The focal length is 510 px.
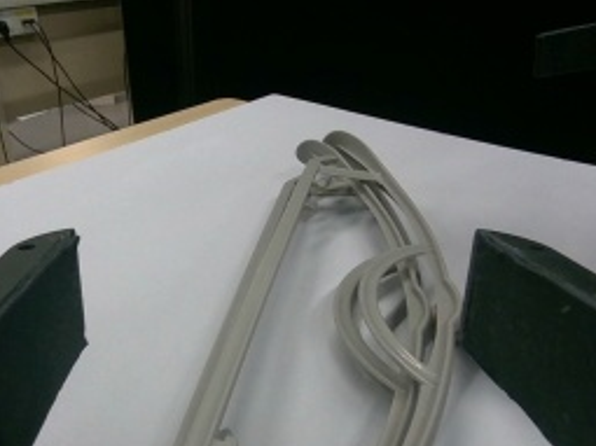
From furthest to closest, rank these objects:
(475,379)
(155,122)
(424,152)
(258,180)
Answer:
1. (155,122)
2. (424,152)
3. (258,180)
4. (475,379)

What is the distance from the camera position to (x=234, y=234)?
0.393 metres

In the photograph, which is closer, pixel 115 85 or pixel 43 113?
pixel 43 113

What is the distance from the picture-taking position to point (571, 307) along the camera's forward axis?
0.079m

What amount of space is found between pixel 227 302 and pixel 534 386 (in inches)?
9.87

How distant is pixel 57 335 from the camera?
0.269 ft

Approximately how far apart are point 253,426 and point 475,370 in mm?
125

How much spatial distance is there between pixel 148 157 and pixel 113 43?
1.515m

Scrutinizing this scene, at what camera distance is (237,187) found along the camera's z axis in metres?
0.462

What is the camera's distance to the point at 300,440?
0.240 meters

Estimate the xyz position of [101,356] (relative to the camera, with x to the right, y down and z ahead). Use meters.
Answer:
(-0.110, 0.075, 0.272)

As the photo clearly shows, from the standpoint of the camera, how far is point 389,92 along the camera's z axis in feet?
3.686

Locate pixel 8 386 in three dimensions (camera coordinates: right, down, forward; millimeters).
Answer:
(-40, 23, 66)

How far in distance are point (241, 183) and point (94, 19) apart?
1567mm

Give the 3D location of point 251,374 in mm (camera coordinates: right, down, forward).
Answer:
(-26, 82, 272)

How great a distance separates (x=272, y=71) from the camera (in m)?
1.322

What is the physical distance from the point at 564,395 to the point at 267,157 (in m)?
0.460

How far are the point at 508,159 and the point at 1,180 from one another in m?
0.521

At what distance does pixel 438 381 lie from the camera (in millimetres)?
259

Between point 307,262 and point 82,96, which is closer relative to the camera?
point 307,262

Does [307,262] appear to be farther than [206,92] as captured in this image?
No

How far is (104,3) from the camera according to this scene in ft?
5.654

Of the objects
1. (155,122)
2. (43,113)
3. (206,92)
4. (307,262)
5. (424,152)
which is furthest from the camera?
(43,113)
